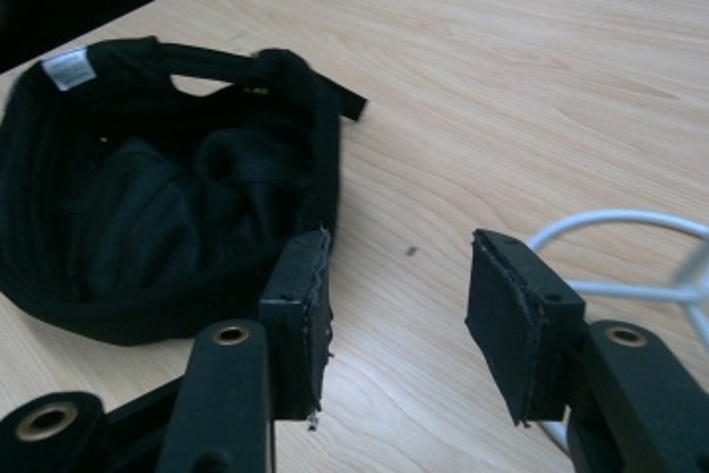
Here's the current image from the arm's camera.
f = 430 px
The width across the white care label works out to 23 mm.
The depth at the white care label is 240 mm.
